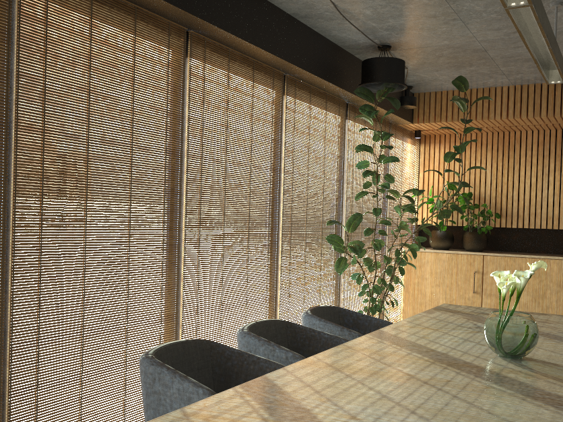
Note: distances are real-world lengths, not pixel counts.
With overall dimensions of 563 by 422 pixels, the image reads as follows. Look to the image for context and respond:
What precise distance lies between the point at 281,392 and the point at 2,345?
1705 millimetres

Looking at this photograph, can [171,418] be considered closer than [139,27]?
Yes

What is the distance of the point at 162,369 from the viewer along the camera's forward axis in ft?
9.83

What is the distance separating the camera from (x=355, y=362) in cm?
306

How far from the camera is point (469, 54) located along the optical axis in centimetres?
646

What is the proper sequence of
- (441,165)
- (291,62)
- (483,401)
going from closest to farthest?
(483,401)
(291,62)
(441,165)

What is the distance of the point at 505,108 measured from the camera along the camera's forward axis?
7806 mm

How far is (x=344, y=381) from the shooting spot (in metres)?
2.68

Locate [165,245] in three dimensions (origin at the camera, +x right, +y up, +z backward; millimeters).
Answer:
(-851, -258, -4391)

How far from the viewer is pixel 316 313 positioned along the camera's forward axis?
4834 mm

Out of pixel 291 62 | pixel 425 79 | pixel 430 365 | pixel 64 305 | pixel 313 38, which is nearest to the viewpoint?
pixel 430 365

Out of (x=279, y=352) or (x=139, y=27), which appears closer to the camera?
(x=279, y=352)

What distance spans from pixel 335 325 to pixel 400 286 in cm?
464

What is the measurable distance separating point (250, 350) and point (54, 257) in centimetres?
132

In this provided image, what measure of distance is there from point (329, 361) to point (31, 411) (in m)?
1.76

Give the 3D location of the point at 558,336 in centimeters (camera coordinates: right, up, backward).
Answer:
(186, -84, -394)

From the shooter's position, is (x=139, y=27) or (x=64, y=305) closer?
(x=64, y=305)

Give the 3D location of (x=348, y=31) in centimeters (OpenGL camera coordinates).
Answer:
(65, 174, -584)

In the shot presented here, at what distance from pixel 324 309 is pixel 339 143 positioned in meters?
2.57

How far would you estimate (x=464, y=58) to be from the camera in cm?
662

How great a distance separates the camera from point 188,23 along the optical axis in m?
4.42

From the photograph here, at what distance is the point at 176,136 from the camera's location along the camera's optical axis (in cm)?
448

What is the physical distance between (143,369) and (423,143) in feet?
24.1
